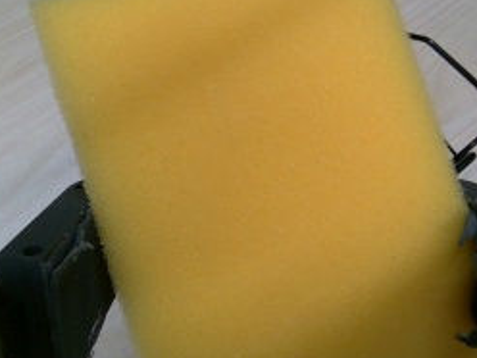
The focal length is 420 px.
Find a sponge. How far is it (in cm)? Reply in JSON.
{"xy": [262, 151], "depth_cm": 7.6}
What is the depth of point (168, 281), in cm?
7.4
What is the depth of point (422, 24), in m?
0.299
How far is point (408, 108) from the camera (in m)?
0.081
